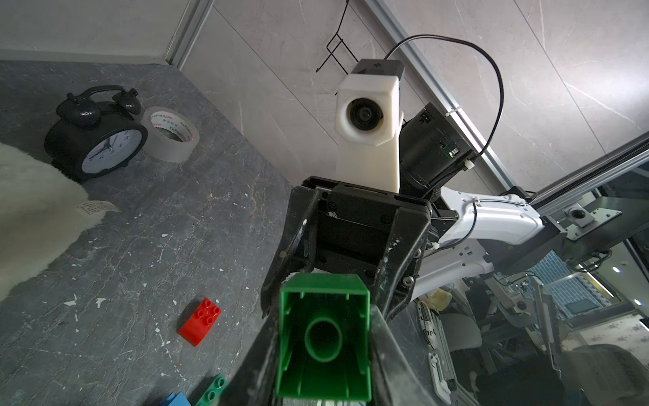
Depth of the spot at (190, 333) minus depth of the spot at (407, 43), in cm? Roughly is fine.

-25

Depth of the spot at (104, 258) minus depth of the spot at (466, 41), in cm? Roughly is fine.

-24

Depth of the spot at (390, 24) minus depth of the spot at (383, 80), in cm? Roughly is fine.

43

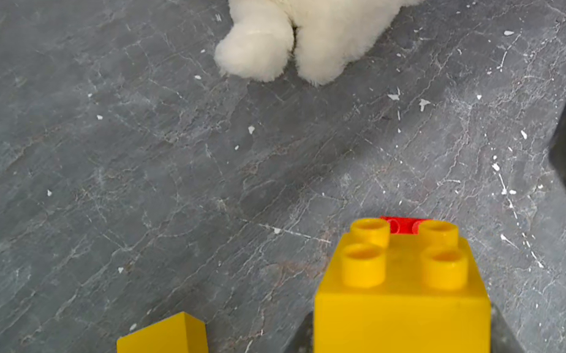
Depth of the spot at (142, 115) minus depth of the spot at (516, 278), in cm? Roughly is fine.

11

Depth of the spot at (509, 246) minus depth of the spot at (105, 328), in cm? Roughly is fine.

-4

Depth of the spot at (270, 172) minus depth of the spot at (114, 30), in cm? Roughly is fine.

-9

